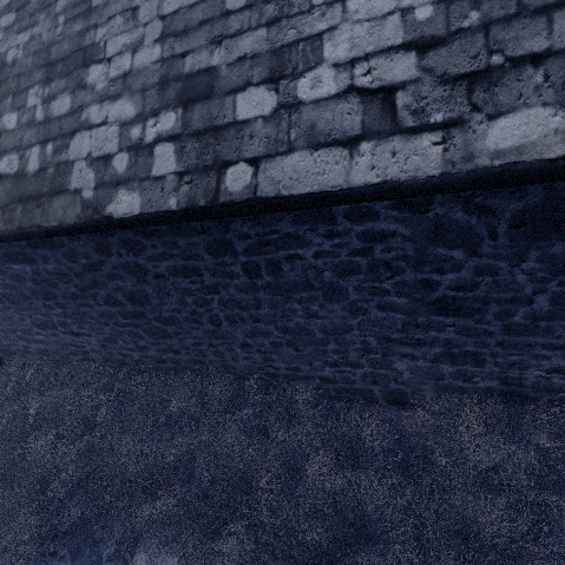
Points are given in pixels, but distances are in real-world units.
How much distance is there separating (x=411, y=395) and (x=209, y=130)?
3293 millimetres

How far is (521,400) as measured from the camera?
3.60 metres

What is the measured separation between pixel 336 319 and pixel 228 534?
222 cm

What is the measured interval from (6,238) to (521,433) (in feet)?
18.3

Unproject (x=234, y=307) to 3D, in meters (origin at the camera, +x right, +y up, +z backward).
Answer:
(-0.51, -0.26, -4.03)

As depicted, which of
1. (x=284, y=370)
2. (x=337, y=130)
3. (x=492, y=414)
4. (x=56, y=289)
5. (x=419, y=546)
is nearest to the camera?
(x=337, y=130)

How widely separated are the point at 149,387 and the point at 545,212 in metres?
4.97

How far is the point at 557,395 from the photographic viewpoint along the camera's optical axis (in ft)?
11.2

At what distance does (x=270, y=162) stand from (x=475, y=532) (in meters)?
3.30

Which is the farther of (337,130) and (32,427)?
(32,427)

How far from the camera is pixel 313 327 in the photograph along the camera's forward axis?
151 inches

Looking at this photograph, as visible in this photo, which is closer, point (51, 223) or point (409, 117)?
point (409, 117)

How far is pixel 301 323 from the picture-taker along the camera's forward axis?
387cm

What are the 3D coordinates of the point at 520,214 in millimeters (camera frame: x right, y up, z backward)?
(1569, 452, -2439)

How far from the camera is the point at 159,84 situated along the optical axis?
3370mm

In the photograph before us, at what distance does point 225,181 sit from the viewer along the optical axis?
2.92m

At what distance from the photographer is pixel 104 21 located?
380 cm

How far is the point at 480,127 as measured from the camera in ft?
7.15

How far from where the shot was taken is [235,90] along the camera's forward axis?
300 centimetres

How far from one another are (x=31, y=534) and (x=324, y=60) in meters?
5.41

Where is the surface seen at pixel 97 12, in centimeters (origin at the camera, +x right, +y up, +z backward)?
(-193, 282, -387)

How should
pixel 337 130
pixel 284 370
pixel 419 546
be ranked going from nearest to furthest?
pixel 337 130
pixel 419 546
pixel 284 370

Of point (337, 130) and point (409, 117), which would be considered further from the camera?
point (337, 130)
